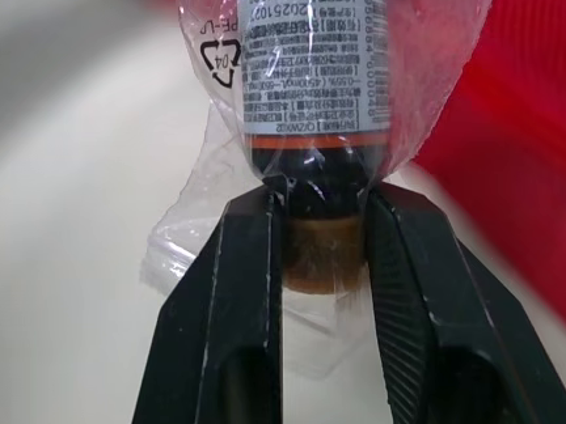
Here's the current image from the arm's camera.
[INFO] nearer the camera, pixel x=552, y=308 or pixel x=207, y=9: pixel x=207, y=9
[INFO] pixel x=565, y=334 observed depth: 0.167 m
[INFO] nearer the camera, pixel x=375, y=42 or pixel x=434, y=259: pixel x=434, y=259
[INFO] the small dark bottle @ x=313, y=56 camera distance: 0.088 m
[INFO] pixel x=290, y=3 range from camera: 0.089 m
